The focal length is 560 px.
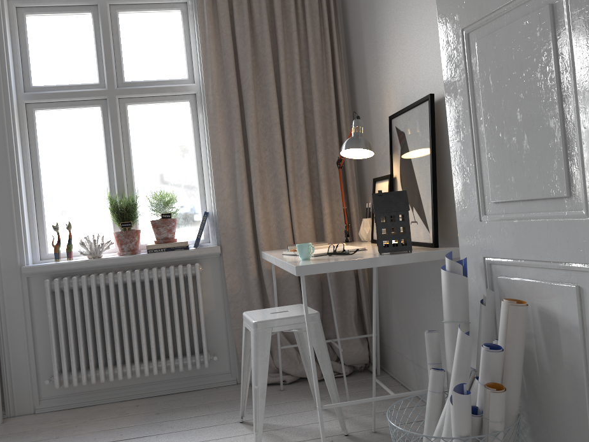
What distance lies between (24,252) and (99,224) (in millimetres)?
431

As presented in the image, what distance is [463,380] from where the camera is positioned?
4.93 ft

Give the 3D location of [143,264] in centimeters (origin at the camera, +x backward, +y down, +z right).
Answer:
(-325, 25, -87)

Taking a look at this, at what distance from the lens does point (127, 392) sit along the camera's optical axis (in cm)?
325

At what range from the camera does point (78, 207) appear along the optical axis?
334 cm

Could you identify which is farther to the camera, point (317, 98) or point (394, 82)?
point (317, 98)

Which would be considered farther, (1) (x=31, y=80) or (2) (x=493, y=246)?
(1) (x=31, y=80)

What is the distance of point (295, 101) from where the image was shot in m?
3.34

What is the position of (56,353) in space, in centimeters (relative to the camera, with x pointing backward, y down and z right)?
(-309, 72, -130)

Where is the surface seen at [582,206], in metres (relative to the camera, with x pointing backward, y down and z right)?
(-1.39, -0.04, 0.71)

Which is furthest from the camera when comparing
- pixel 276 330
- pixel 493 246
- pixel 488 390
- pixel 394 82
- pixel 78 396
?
pixel 78 396

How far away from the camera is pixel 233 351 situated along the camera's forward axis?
3351 millimetres

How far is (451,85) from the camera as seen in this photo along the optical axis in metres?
1.84

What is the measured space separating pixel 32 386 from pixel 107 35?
2.05m

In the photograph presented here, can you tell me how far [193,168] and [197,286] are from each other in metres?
0.74

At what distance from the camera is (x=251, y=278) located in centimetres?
324

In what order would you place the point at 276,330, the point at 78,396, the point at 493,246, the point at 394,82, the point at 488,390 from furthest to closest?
the point at 78,396
the point at 394,82
the point at 276,330
the point at 493,246
the point at 488,390

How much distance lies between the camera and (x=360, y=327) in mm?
3315

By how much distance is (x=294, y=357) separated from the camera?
3.21m

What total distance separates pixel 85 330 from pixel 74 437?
647mm

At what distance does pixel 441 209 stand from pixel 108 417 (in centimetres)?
201

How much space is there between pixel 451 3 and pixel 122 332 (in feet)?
8.14

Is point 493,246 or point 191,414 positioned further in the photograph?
point 191,414
